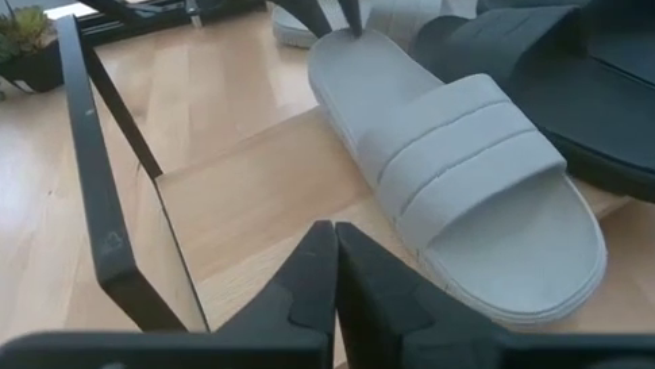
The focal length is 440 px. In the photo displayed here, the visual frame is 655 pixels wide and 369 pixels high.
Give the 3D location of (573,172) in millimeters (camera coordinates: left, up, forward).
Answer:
(-145, 7, 272)

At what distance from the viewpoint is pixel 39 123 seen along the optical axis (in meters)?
0.482

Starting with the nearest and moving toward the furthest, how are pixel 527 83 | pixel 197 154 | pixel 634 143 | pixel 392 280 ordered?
1. pixel 392 280
2. pixel 634 143
3. pixel 527 83
4. pixel 197 154

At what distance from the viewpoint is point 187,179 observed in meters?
0.327

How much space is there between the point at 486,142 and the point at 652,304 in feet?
0.464

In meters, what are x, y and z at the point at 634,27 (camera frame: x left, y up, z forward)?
(-0.226, 0.116, 0.339)

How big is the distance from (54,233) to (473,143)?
0.340 meters

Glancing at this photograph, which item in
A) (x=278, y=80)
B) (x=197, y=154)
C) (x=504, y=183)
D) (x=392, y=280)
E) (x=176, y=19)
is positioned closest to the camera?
(x=392, y=280)

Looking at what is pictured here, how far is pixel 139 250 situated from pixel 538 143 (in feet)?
0.939

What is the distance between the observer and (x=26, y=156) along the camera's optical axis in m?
0.442

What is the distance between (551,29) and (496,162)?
11.9 centimetres

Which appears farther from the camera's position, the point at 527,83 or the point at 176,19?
the point at 176,19

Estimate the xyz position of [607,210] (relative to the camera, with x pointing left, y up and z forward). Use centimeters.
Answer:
(-15.9, -1.5, 26.4)

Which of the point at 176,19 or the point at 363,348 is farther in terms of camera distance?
the point at 176,19

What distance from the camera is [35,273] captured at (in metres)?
0.334

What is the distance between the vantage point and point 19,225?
1.224ft

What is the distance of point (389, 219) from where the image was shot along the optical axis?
25.8 cm

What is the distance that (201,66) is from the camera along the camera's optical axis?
523 mm

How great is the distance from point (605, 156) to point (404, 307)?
241 mm

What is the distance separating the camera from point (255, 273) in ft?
0.862

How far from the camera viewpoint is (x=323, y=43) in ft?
1.209

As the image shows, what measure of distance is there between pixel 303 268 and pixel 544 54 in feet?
0.982

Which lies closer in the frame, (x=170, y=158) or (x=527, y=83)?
(x=527, y=83)
